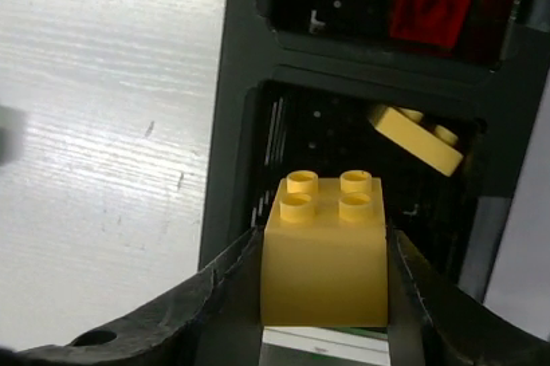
Does the yellow brick stretch wider than 0.6 inches? Return JSON.
=> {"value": true}
distance from camera to the yellow brick, in inches? Return JSON.
=> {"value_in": 5.2}
